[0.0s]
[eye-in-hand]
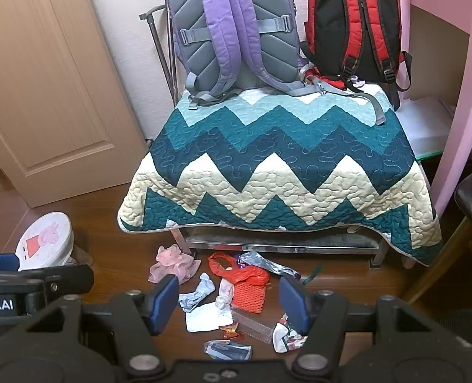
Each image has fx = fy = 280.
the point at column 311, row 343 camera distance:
6.1 cm
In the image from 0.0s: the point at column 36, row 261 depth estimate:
77.4 cm
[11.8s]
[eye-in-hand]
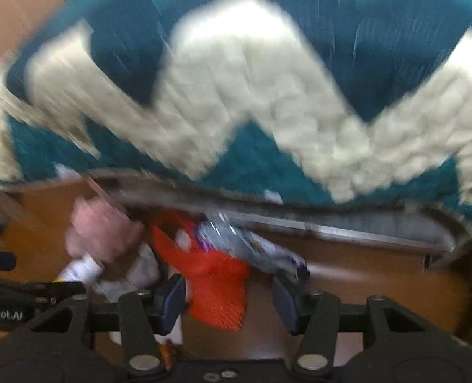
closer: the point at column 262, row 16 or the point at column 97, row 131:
The point at column 262, row 16
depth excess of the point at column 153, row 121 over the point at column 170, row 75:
4.0 cm
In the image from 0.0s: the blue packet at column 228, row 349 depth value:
62.3 cm
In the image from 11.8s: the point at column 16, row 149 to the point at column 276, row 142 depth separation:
8.2 cm
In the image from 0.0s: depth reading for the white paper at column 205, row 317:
72.5 cm
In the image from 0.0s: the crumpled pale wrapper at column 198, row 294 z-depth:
75.9 cm
